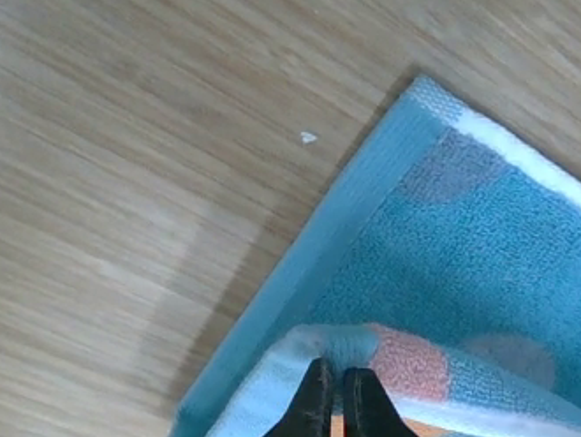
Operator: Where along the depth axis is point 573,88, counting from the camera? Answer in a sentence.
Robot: From the lens, point 573,88 is about 18 centimeters away.
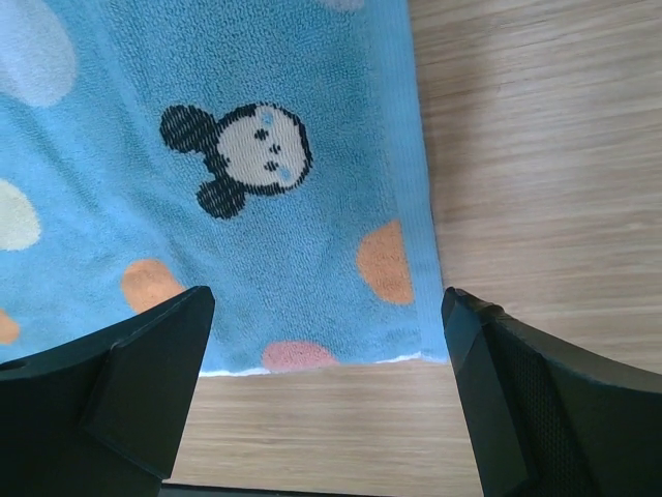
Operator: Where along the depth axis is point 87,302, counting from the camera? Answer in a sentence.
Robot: From the lens, point 87,302 is about 23 centimeters away.
